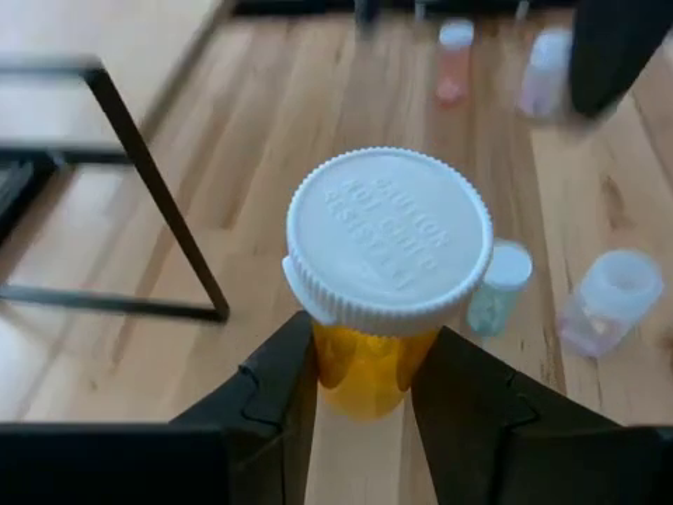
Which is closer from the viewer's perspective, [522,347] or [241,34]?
[522,347]

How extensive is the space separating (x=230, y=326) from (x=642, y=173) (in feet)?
1.04

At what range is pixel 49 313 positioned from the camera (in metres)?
0.31

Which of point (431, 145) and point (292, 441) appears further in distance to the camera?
point (431, 145)

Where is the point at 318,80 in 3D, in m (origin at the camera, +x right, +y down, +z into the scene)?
(-0.017, -0.168, 0.446)

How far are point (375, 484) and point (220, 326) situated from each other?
13.2 cm

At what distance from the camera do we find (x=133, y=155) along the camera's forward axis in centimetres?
17.9

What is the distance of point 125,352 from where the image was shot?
283 mm

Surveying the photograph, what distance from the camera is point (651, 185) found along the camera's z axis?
331mm

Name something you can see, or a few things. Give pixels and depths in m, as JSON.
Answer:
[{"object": "orange bottle", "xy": [383, 303], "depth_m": 0.058}]

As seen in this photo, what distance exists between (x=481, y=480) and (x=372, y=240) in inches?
1.57

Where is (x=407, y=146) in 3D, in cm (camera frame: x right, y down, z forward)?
(5.8, -8.8, 37.8)

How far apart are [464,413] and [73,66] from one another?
0.16 m

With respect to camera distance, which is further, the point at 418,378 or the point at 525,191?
the point at 525,191

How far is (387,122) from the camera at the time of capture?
39.8 cm

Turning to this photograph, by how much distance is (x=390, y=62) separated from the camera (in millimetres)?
455

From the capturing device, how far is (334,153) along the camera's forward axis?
379 mm

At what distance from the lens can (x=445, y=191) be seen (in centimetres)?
6.6
